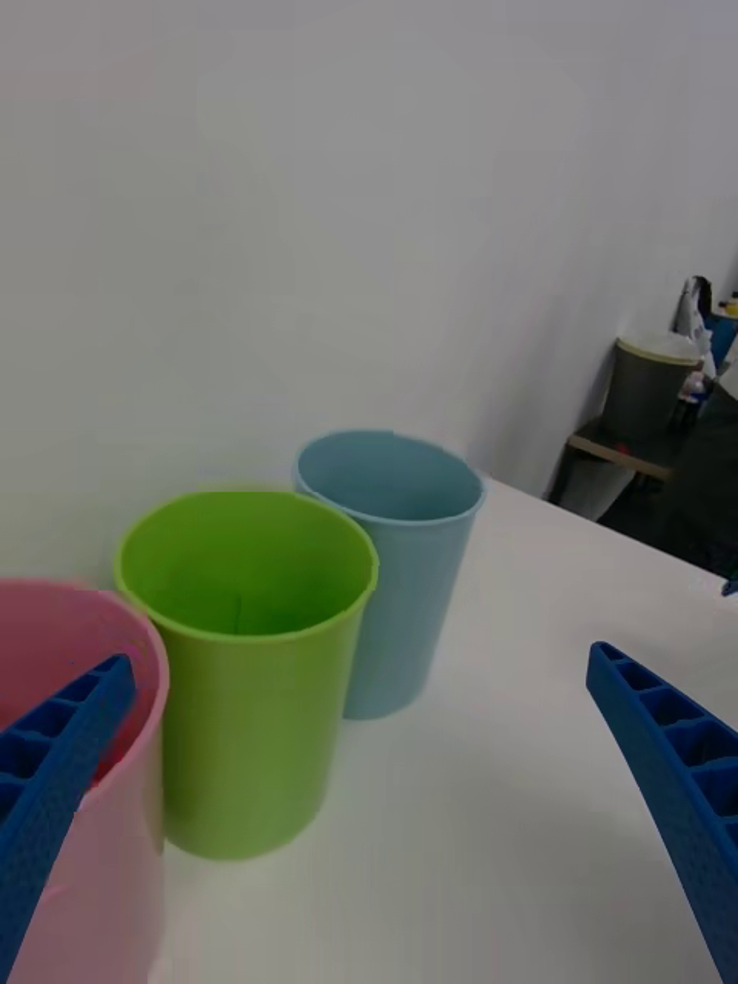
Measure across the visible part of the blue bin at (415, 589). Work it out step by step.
True size ≈ 22.9 cm
Opposite edges: (377, 431), (428, 667)
Apparent size = √((428 − 377)² + (667 − 431)²) = 241 px
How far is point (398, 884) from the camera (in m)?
0.433
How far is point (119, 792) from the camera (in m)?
0.251
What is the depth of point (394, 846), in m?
0.458
